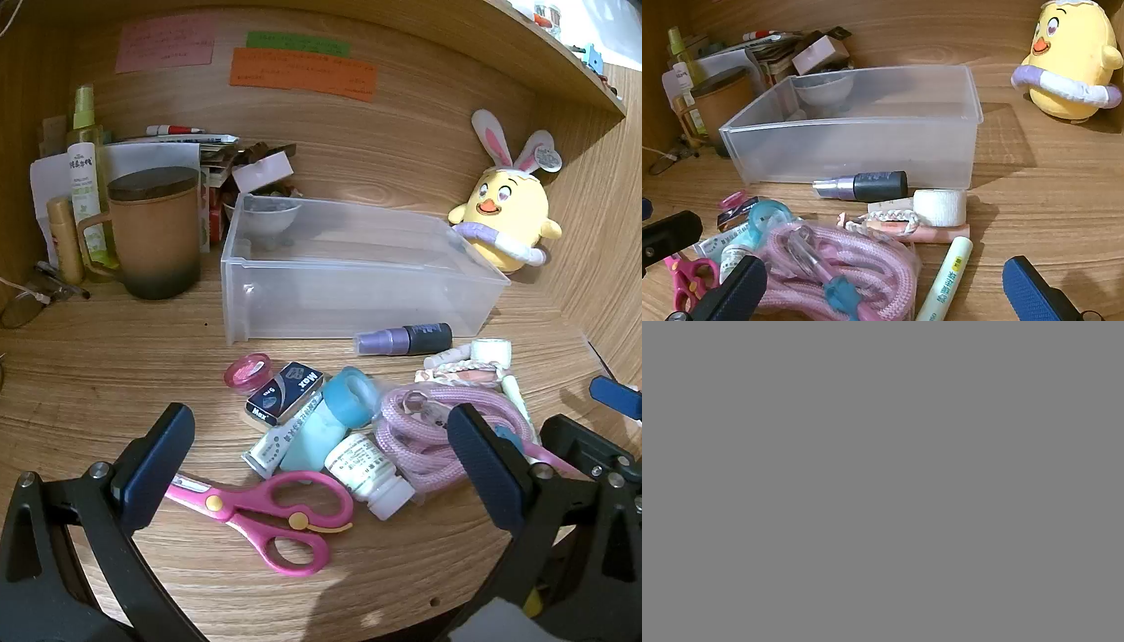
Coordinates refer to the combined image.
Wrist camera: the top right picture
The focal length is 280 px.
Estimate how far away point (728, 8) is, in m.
0.412
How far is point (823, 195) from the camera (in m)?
0.260
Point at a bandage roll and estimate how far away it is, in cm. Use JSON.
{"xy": [939, 206], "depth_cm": 18.8}
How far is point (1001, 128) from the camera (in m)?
0.332
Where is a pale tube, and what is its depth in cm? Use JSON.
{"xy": [935, 306], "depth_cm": 15.2}
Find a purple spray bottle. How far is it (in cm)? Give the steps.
Location: (863, 186)
Opposite edges: (859, 173), (861, 202)
Apparent span = sqrt((861 - 859)^2 + (202 - 173)^2) = 29 px
Physical span: about 2.5 cm
Distance = focal length * physical span / apparent span = 280 * 2.5 / 29 = 24.1 cm
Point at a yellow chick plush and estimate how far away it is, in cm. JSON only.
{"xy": [1070, 62], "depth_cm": 25.6}
